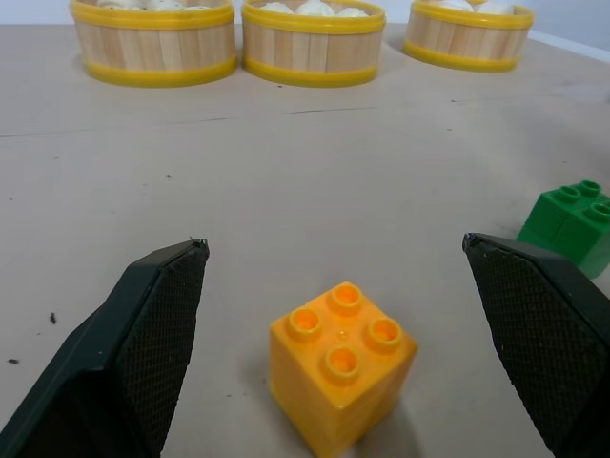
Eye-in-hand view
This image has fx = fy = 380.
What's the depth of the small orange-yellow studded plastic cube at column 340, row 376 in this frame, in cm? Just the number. 9.2
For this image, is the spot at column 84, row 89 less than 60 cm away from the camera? Yes
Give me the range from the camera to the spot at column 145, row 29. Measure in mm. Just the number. 308
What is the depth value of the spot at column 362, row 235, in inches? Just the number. 7.4
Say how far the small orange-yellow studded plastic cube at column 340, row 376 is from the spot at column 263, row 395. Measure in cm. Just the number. 4.2
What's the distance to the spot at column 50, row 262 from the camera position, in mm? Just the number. 161
